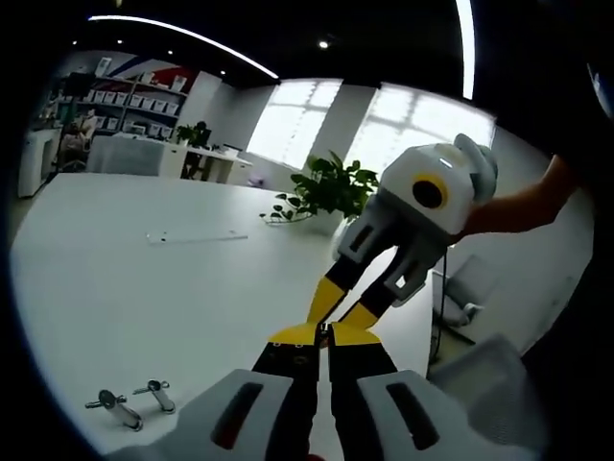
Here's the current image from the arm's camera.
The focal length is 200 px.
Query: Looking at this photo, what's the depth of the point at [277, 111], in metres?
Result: about 3.49 meters
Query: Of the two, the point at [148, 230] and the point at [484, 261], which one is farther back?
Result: the point at [484, 261]
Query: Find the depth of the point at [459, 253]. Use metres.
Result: about 1.82 meters
